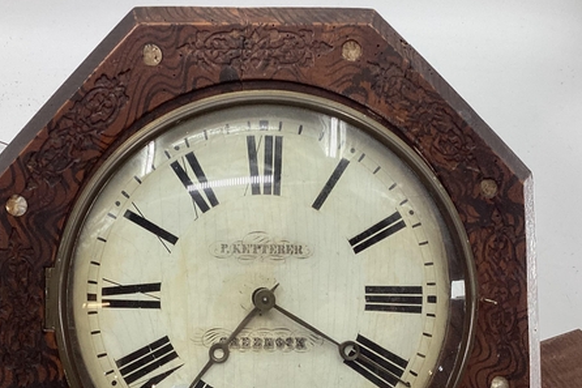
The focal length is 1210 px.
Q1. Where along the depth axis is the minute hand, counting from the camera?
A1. The depth is 29.3 in.

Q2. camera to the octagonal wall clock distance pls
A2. 29.1 in from the camera.

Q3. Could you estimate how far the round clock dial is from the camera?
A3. Somewhere near 28.9 in.

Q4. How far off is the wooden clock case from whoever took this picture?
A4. About 28.6 in from the camera.

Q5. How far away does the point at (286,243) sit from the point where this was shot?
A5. About 29.2 in from the camera.

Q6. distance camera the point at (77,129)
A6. 28.6 in from the camera.

